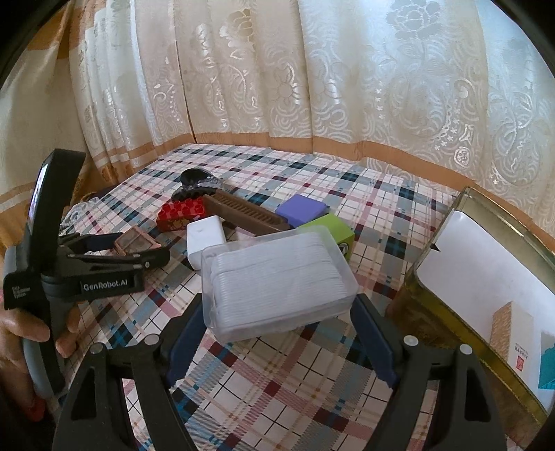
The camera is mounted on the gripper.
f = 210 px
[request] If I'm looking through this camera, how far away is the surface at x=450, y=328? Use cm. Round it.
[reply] 8 centimetres.
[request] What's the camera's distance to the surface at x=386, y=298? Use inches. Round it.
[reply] 6 inches.
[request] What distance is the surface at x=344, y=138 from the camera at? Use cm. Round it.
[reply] 30 centimetres.
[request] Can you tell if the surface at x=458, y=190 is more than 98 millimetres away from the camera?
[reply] Yes.
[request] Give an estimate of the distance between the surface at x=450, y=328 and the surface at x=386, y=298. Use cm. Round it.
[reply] 7 centimetres.
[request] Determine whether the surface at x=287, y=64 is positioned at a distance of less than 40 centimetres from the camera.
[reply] Yes.
